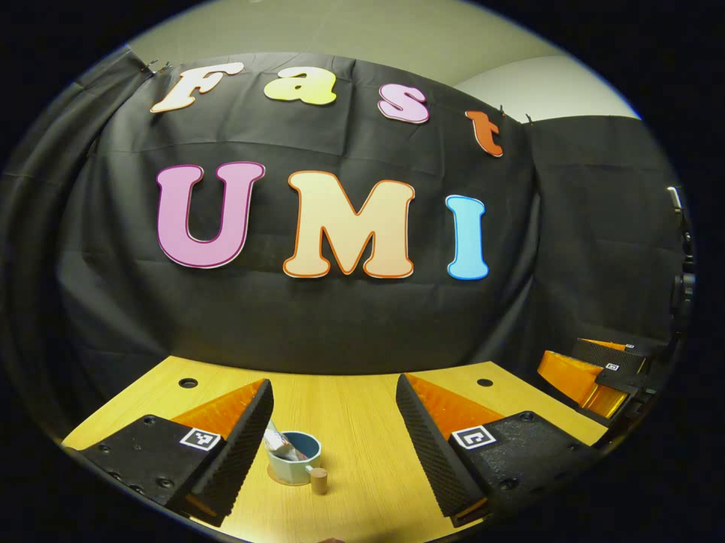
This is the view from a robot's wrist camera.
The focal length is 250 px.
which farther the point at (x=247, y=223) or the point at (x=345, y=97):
The point at (x=345, y=97)
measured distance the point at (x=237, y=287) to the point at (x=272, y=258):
123 mm
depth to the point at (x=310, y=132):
576 mm
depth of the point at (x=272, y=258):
561 mm
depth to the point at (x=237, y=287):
541 mm
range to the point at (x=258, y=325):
571 mm
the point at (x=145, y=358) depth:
456 mm
